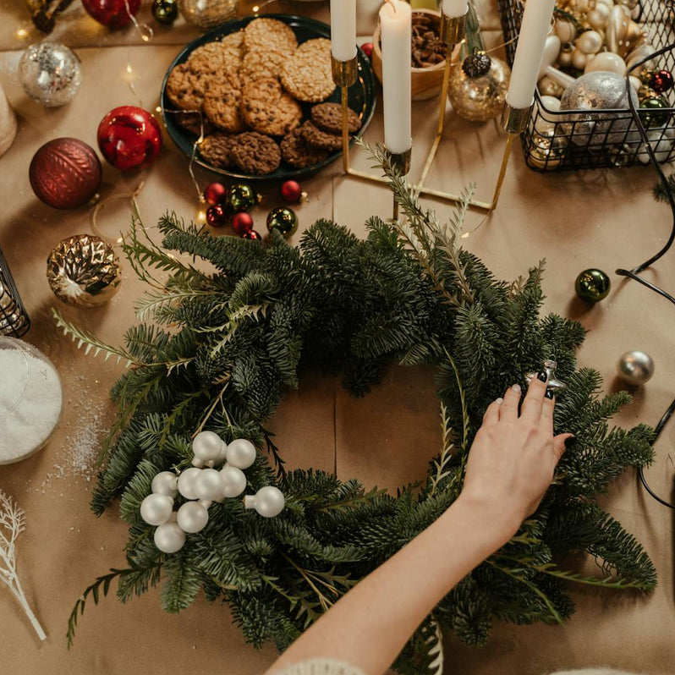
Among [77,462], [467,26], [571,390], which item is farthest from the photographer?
[467,26]

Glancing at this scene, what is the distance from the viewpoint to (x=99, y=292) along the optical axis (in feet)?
3.20

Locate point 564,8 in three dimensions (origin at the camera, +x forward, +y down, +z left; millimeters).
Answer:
(1154, -553, -382)

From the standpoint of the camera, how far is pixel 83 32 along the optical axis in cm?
126

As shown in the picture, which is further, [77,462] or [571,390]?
[77,462]

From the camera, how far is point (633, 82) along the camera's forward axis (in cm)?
106

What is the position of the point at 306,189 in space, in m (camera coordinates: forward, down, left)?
(1.10, -0.24, 0.05)

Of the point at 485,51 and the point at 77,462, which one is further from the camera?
the point at 485,51

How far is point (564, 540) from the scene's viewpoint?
0.78 meters

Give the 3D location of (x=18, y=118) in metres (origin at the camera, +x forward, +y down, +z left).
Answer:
(1.18, -0.38, 0.55)

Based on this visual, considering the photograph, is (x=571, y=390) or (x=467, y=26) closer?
(x=571, y=390)

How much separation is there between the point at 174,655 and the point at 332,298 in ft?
1.55

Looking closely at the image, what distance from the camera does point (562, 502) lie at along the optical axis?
790 mm

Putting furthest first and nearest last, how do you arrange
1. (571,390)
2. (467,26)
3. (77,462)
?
(467,26) → (77,462) → (571,390)

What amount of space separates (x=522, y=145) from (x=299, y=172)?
37 cm

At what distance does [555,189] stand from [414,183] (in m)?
0.22

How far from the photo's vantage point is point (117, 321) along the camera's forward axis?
3.34 feet

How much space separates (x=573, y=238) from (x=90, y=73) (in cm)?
88

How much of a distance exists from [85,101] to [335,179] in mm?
470

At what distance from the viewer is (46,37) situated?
126 centimetres

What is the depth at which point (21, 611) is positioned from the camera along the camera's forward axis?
85 centimetres

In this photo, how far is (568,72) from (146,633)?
1068mm

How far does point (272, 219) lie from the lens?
3.38 ft
